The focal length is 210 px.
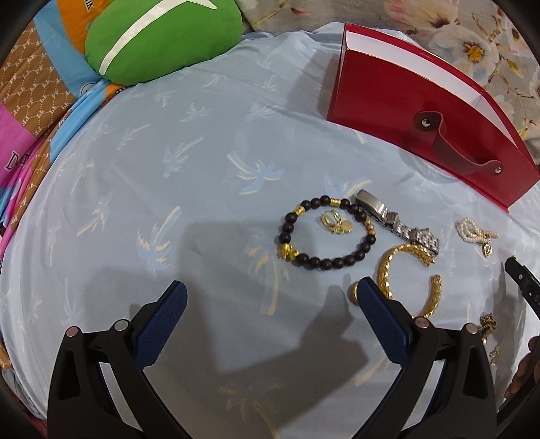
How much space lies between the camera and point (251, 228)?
0.144 meters

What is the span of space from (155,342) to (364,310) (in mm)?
106

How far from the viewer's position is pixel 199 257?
0.134 meters

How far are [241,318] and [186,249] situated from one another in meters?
0.060

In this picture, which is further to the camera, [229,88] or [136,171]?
[229,88]

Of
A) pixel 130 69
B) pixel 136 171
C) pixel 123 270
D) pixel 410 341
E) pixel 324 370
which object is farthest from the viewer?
pixel 130 69

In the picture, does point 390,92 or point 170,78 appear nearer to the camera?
point 390,92

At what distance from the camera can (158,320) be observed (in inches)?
2.92

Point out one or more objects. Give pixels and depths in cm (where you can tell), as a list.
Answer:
- black bead bracelet [325, 232]
- gold bangle [408, 280]
- red open box [415, 124]: 15.4 cm
- silver watch [397, 222]: 13.9 cm
- pearl bracelet [476, 232]
- green cushion [158, 36]

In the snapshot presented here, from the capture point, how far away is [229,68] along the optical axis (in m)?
0.278

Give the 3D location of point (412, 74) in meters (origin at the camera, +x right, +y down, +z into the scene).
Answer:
(0.123, -0.124, 0.113)

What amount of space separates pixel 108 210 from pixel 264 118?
184 millimetres

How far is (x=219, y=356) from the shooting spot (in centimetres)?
10.3

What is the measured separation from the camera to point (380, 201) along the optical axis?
0.155 meters

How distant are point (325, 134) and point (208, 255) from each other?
15.3 centimetres

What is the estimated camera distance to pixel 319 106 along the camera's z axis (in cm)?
21.8

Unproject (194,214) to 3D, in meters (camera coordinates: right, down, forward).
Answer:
(-0.057, -0.003, 0.150)

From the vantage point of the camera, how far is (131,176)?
0.171 meters
